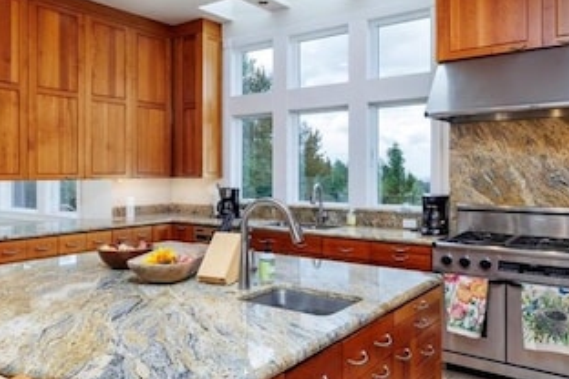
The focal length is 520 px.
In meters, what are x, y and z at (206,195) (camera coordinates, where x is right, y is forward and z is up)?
(-0.90, 5.73, -0.07)

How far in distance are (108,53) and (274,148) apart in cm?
191

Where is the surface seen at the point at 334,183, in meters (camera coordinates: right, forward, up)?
(0.45, 5.01, 0.07)

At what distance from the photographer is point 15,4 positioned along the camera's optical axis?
409 centimetres

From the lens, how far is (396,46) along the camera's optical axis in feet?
15.4

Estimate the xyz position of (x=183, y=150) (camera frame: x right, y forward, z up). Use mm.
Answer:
(-1141, 5605, 437)

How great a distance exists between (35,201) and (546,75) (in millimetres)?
5979

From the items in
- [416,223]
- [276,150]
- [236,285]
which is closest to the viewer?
[236,285]

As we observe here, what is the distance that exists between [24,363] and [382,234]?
3124mm

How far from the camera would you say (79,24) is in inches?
183

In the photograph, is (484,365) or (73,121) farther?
(73,121)

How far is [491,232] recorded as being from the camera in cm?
399

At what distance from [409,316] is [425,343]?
0.82 feet

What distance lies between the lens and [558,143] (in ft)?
12.5

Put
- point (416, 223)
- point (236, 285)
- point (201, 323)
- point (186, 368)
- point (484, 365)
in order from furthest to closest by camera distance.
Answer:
point (416, 223), point (484, 365), point (236, 285), point (201, 323), point (186, 368)

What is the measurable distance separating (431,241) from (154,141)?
10.2ft

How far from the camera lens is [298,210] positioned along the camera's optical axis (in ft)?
16.3

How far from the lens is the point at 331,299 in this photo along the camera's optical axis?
2065mm

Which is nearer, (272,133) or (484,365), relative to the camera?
(484,365)

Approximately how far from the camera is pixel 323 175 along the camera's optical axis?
5.11 metres

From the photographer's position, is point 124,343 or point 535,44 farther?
point 535,44

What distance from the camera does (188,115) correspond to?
18.2 ft

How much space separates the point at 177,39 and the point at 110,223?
7.32 ft
